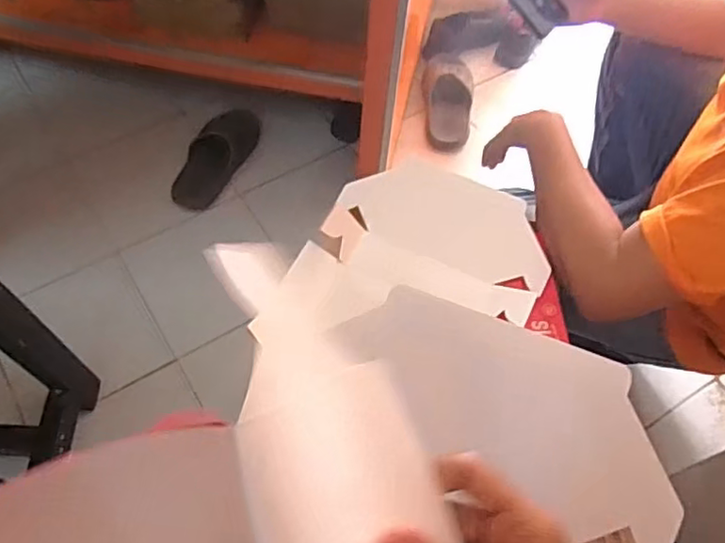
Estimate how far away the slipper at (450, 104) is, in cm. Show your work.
Opposite edges: (447, 56), (447, 153)
True size across the line of sight ~ 22.5 cm
Size in pixels = 153 - 56 = 97 px
Focal length ~ 610 px
Depth = focal length * true size / size in pixels = 610 * 22.5 / 97 = 141.5 cm
